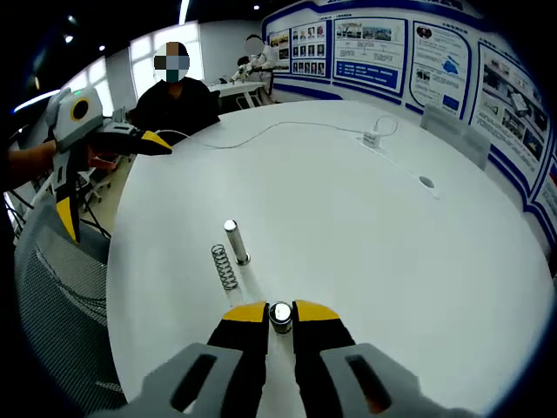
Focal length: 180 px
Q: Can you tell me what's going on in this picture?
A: A gripper with yellow-tipped fingers holds a small metal cylinder over a white table with another metal pin and a spring on it, while a second gripper, people and wall posters are visible beyond.
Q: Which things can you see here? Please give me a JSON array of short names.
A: ["white table", "coil spring", "metal pins", "grippers with yellow tips", "white cable", "power strip", "mesh chair", "people", "wall posters", "windows"]
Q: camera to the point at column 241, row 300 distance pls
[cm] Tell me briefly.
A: Estimated at 16.1cm.
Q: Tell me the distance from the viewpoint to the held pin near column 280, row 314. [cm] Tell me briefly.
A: About 10.4cm.
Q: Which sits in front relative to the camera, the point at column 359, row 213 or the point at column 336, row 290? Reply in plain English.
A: The point at column 336, row 290, by the look of it.
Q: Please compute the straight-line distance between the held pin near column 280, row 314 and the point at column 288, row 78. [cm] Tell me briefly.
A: Approximately 410.3cm.
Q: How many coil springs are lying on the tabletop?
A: There is one coil spring on the tabletop.
